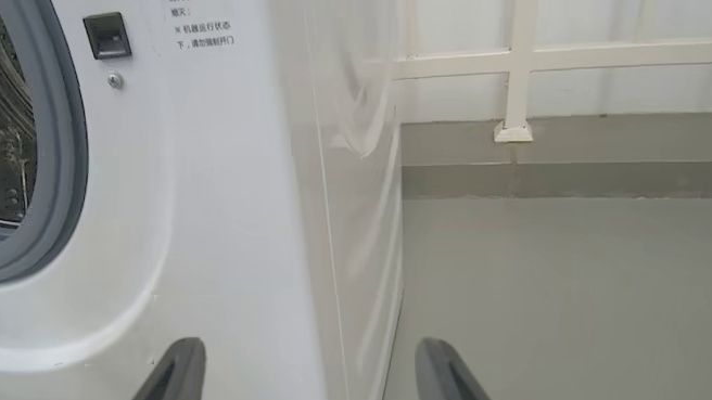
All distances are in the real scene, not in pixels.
Question: Length of the straight line joining the point at column 709, row 103 and the point at column 217, row 24?
Answer: 121.3 cm

Question: which one closer to camera, the point at column 709, row 103 or the point at column 217, row 24?
Answer: the point at column 217, row 24

Question: From this vantage point, how far off is the point at column 602, row 381?
Answer: 64.0 cm

Question: Report the depth value at the point at column 236, row 391.
Answer: 36.4 cm

Question: depth of the point at column 142, row 192
Answer: 31.7 cm

